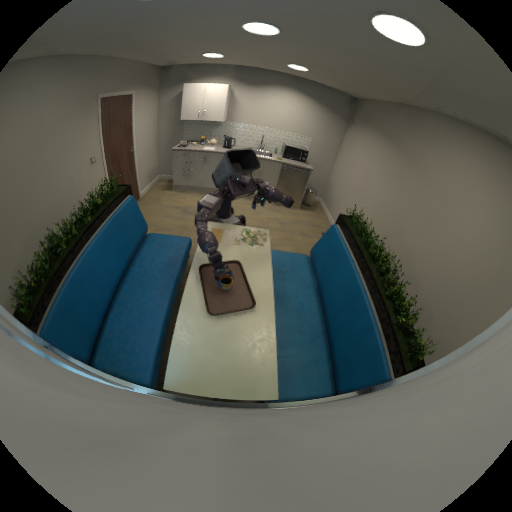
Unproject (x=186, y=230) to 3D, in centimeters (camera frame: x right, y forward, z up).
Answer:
(-103.7, 268.7, 38.0)

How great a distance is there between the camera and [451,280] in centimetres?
103.1

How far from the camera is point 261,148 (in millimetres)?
3326

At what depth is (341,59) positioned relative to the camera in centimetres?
100.9

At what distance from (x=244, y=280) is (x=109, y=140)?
8.743 ft

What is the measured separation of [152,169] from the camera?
332.8 centimetres

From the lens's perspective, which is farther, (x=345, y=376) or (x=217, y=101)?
(x=217, y=101)

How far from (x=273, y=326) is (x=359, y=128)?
11.699 ft

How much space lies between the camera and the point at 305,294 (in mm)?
1766

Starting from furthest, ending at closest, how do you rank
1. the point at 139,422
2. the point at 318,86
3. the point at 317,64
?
the point at 318,86 > the point at 317,64 > the point at 139,422

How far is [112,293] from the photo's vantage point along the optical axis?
1303 mm

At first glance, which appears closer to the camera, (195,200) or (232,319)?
(232,319)

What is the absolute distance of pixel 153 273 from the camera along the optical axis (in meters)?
1.602

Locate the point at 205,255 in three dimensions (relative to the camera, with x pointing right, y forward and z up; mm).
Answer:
(-385, 1412, 4)

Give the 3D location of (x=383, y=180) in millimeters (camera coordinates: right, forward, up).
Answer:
(1769, 2076, 1048)

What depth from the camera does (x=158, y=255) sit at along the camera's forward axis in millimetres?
1763

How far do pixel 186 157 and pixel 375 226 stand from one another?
330.5 cm

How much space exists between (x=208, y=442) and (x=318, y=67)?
10.121 ft

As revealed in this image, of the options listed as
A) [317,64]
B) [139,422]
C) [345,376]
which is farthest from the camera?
[317,64]

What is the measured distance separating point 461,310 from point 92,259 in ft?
9.922

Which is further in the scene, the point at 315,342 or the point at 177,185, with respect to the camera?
the point at 177,185

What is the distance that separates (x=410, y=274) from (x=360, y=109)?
306.2 centimetres

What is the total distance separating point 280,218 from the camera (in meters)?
3.352
